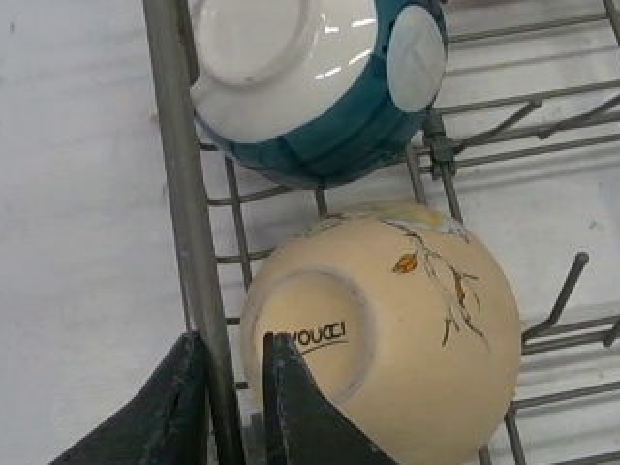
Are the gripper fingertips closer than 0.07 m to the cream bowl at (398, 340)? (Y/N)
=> N
